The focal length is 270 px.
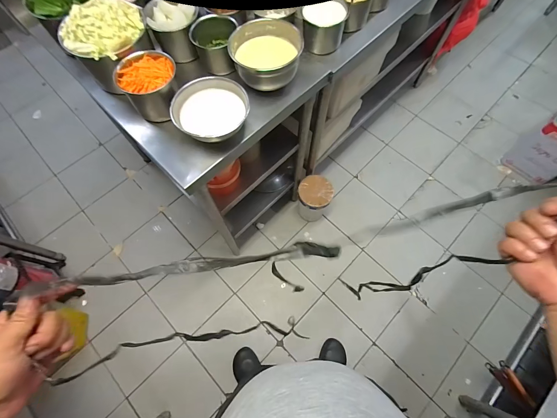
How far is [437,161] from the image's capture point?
1740 millimetres

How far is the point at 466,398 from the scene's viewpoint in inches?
44.94

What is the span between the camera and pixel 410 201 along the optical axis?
5.028 feet

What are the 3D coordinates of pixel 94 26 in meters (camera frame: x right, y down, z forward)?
(-0.412, -0.408, 0.609)

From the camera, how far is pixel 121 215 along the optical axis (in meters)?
1.54

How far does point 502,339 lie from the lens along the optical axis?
1.19 meters

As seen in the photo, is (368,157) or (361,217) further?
(368,157)

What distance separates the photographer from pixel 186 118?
2.062 feet

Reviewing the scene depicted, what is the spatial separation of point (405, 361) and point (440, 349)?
18.6cm

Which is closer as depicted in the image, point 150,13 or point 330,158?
point 150,13

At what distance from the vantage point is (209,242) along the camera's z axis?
1.44 meters

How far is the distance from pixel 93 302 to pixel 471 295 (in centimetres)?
183.7

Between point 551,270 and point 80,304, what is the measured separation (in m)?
1.68

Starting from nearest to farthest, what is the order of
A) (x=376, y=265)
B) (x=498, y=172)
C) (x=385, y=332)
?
1. (x=385, y=332)
2. (x=376, y=265)
3. (x=498, y=172)

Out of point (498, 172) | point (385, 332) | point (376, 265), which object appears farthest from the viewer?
point (498, 172)

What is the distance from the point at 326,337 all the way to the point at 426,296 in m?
0.54

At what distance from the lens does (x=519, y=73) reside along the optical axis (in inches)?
82.19

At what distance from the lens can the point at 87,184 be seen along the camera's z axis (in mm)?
1649

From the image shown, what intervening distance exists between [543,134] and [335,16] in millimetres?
1374

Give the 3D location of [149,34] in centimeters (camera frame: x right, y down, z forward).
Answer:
(-34.0, -46.2, 72.1)

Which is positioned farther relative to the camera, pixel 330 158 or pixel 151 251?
pixel 330 158

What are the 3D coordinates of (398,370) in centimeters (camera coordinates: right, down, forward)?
(54.1, 72.6, 122.3)

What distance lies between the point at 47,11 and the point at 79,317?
1.25 meters
